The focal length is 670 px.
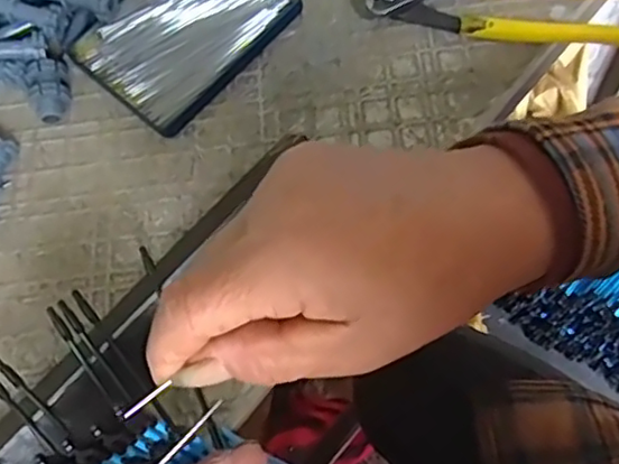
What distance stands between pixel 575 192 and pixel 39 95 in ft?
1.085

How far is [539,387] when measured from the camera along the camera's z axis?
1.742 ft

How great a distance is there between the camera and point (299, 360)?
0.206m

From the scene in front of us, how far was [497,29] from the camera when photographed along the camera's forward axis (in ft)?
1.294

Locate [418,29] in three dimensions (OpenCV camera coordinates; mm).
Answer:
(71, -130, 417)

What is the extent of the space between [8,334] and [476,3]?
341 millimetres

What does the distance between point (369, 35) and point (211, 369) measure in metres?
0.275

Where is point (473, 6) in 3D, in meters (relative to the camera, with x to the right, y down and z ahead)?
(0.106, -0.145, 0.416)

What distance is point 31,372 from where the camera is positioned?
37.0 centimetres

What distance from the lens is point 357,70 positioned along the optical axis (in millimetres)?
411

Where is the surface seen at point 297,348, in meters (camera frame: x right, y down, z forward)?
(-0.003, 0.035, 0.205)

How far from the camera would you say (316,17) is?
43.1 cm

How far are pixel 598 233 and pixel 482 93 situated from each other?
204 millimetres

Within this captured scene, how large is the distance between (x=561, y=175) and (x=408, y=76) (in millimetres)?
209

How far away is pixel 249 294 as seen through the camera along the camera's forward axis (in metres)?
0.191

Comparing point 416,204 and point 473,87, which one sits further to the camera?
point 473,87

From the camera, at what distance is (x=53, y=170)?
0.415 meters

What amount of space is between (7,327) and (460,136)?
27.8cm

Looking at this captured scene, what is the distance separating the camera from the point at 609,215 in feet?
0.688
